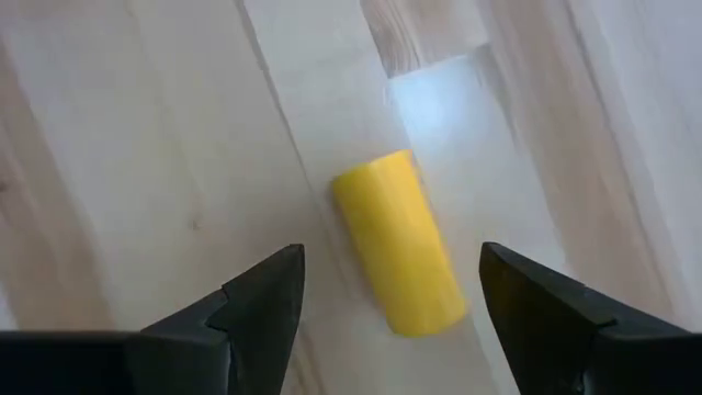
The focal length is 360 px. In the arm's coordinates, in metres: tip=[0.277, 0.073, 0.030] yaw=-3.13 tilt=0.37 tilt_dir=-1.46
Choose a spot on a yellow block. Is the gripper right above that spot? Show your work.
Yellow block: at (399, 244)
Spot straight below the gripper: (388, 254)
Error right in the image ≈ 0.004 m
Error up in the image ≈ 0.003 m
Image right, in the arm's axes = (cos(yaw), sin(yaw)) = (cos(-3.13), sin(-3.13)) = (-1.000, -0.012)
Image up, in the arm's axes = (-sin(yaw), cos(yaw)) = (0.012, -1.000)
Move = error right · image right + error up · image up = 0.004 · (-1.000, -0.012) + 0.003 · (0.012, -1.000) = (-0.004, -0.003) m
Goal = tip + move = (0.277, 0.073) + (-0.004, -0.003) = (0.273, 0.070) m
Length of the move = √((-0.004)² + (-0.003)²) = 0.005 m
Lined up (within 0.02 m)? 0.005 < 0.02, so yes
